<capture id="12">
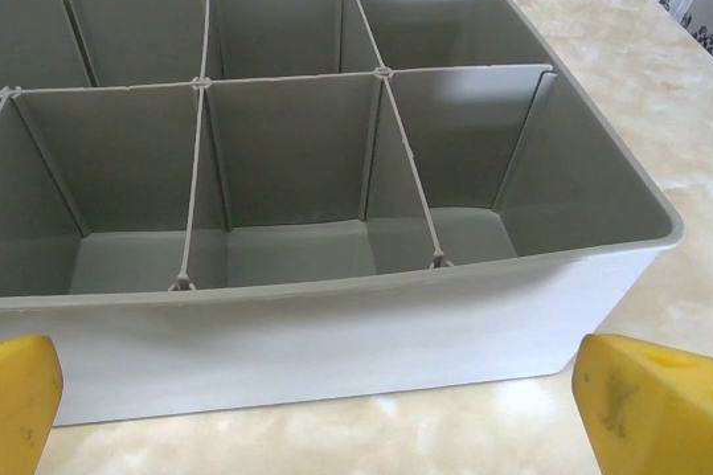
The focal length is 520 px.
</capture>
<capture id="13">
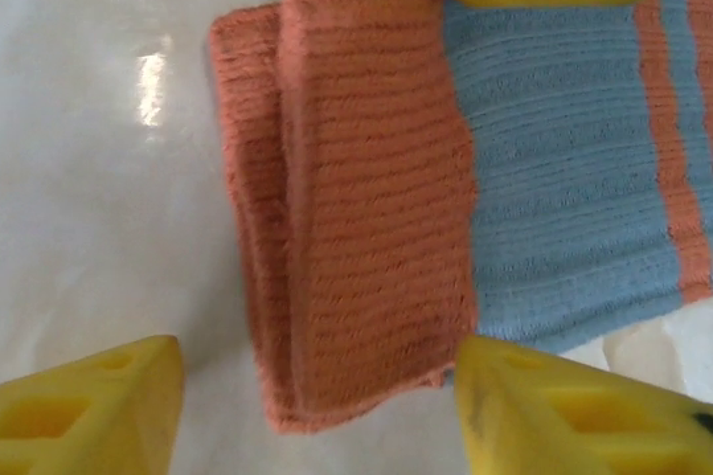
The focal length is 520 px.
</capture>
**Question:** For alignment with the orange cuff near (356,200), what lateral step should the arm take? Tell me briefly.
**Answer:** Estimate: 0.007 m right.

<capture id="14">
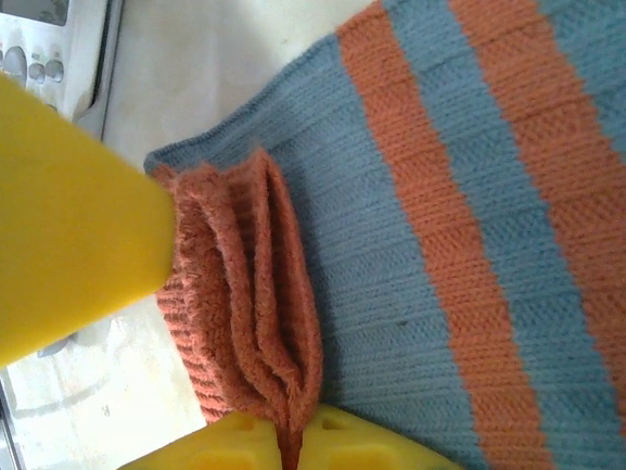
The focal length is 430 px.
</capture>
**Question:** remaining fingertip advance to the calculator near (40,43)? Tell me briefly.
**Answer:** I'd say 0.089 m.

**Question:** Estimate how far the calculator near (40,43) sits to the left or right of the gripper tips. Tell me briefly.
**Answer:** 0.079 m left or so.

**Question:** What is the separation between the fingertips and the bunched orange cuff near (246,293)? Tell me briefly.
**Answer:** The bunched orange cuff near (246,293) is 0.032 m away.

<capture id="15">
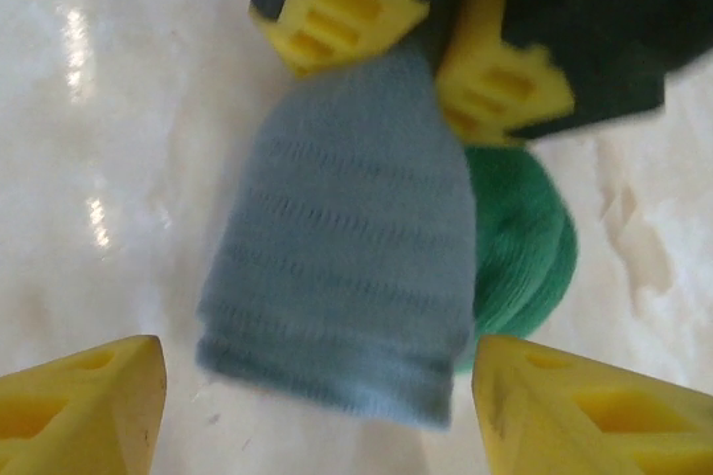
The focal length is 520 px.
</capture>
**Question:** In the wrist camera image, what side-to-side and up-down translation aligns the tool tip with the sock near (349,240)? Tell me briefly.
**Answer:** I'd say 0.005 m right and 0.020 m up.

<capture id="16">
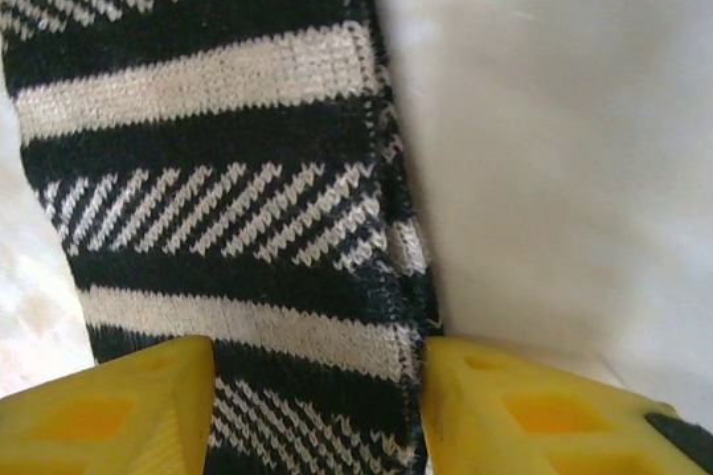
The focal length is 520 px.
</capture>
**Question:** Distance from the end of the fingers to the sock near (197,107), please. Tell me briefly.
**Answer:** Something like 0.051 m.

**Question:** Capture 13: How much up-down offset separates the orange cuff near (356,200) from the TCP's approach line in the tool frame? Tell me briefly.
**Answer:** Around 0.026 m up, I think.

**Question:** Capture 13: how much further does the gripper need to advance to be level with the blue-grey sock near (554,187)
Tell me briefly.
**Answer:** I'd say 0.032 m.

